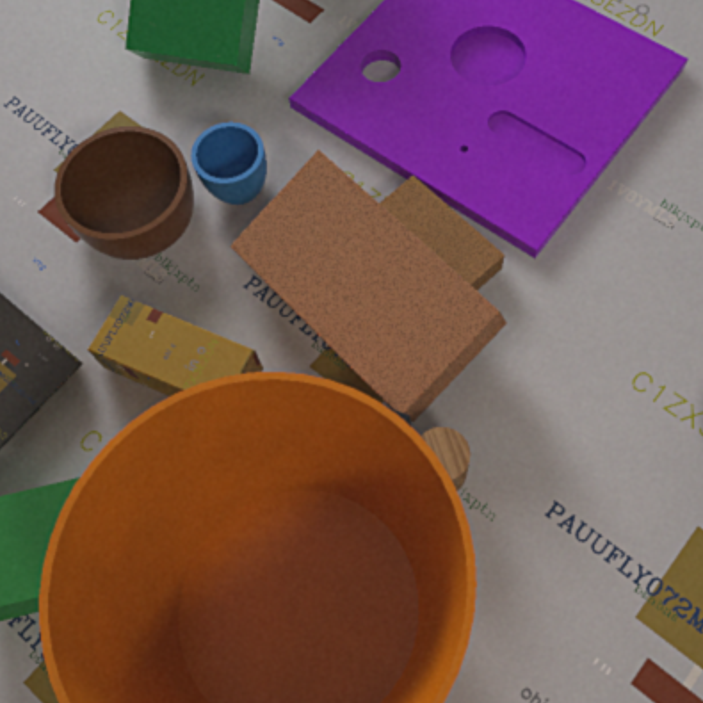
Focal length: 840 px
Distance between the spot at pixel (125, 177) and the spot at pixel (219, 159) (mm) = 67 millimetres
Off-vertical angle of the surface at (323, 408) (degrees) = 8 degrees
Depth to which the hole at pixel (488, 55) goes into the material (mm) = 7 millimetres
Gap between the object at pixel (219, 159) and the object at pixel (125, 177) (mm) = 4 millimetres
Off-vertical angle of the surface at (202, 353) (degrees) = 90 degrees
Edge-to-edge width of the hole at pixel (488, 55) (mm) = 53 millimetres
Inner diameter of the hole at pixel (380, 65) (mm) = 29 millimetres
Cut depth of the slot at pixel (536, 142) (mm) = 4 millimetres
